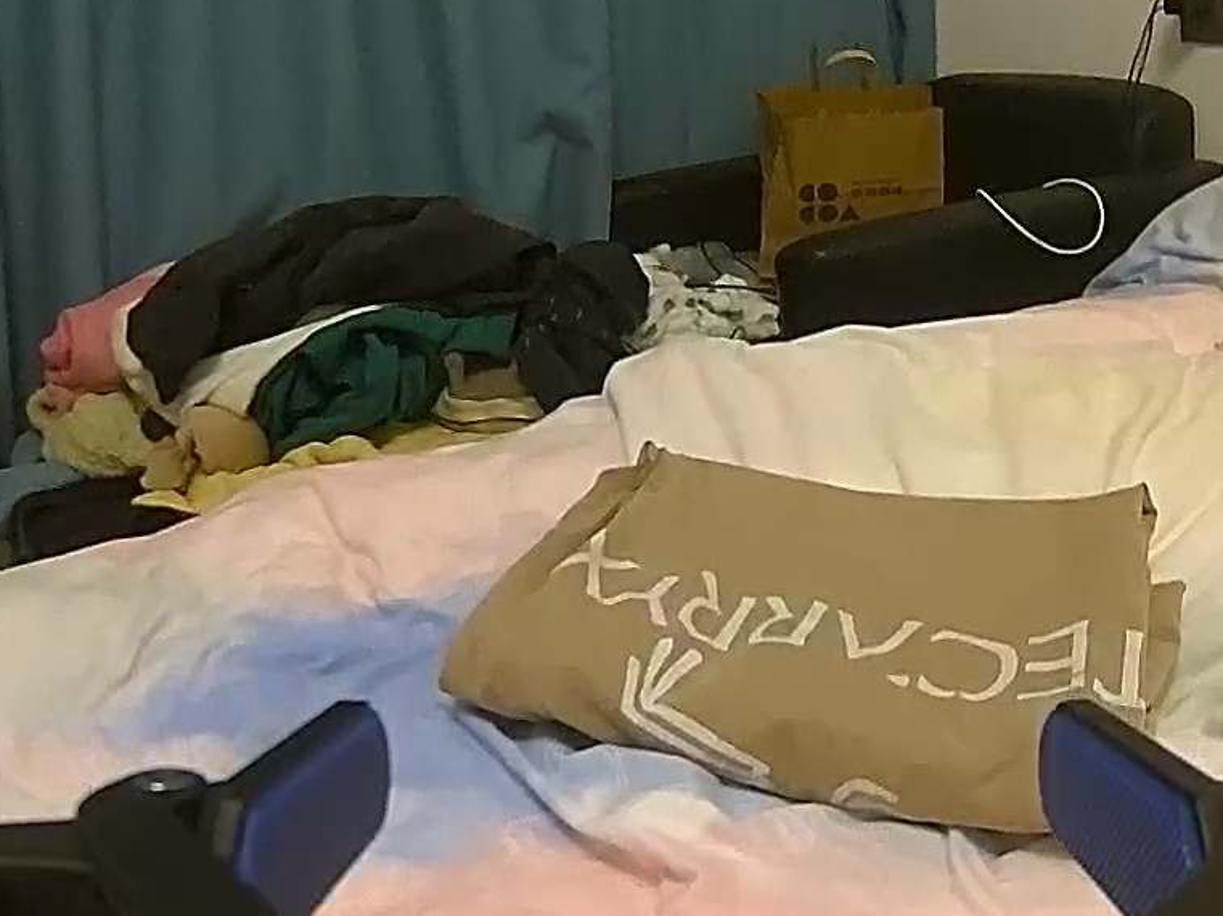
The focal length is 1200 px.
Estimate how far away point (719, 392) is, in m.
0.745
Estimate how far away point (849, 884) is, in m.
0.385
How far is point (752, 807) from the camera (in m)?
0.430
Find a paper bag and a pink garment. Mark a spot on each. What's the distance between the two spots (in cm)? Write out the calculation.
Paper bag: at (842, 151), depth: about 162.4 cm
Pink garment: at (74, 355), depth: about 128.6 cm
Offset across the image: about 99.1 cm
Depth offset = 162.4 - 128.6 = 33.8 cm
Total distance = sqrt(offset across the image^2 + depth offset^2) = sqrt(99.1^2 + 33.8^2) = 104.7 cm
